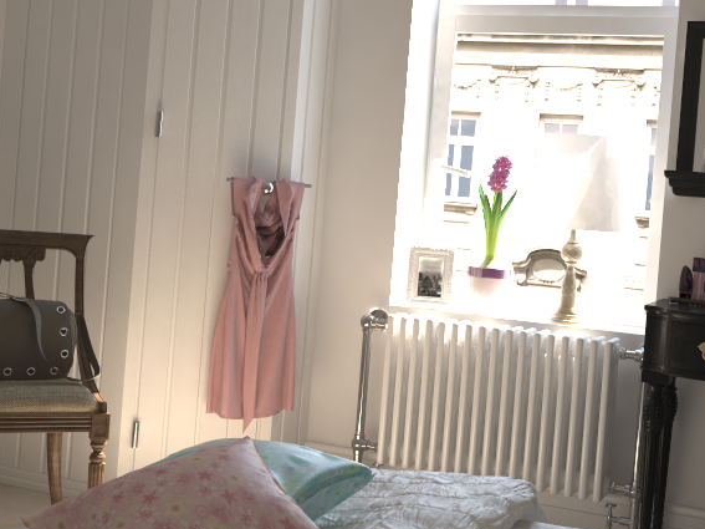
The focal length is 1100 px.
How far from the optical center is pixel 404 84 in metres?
3.94

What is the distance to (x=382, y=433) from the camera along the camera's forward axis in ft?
12.6

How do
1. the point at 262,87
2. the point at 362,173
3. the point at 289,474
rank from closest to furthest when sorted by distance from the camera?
the point at 289,474 < the point at 262,87 < the point at 362,173

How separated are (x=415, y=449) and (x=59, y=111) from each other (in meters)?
1.69

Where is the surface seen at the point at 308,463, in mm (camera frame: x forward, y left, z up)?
(1905, 73, -339)

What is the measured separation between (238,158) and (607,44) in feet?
4.53

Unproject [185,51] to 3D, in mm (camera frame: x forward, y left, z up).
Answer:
(3662, 555, 710)

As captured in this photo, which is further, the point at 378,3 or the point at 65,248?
the point at 378,3

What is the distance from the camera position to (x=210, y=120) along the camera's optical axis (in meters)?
3.71

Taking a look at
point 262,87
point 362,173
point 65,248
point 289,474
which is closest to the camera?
point 289,474

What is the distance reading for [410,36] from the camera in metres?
3.93

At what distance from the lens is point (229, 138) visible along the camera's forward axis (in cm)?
374

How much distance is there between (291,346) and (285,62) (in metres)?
0.98

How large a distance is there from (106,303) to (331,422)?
0.95 metres

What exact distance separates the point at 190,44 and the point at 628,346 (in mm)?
1774

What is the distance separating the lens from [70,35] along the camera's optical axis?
3.75 meters

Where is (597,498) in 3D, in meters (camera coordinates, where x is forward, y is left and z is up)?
(3.52, -0.79, -0.75)

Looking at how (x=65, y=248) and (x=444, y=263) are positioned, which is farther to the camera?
(x=444, y=263)

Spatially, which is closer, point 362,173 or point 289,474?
point 289,474

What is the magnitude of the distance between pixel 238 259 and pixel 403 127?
78 cm

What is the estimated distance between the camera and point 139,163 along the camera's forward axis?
12.0ft

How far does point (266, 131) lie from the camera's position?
3.78 meters

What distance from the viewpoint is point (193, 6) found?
3.66 meters
